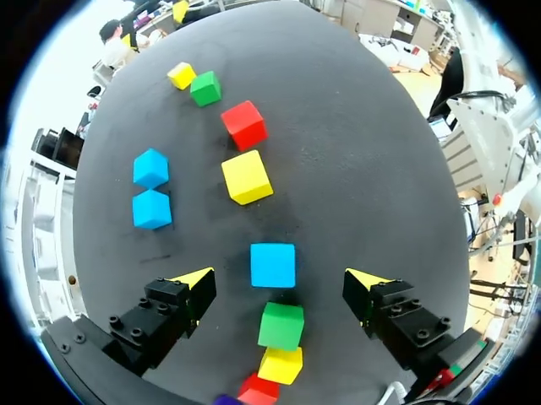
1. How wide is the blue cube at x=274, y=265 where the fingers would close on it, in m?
That'd be about 0.031 m.
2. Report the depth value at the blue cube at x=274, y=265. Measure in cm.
11.7 cm.
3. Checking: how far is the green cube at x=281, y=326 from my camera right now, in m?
It's roughly 0.108 m from the lens.
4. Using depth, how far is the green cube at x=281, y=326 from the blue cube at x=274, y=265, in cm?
Around 4.9 cm.
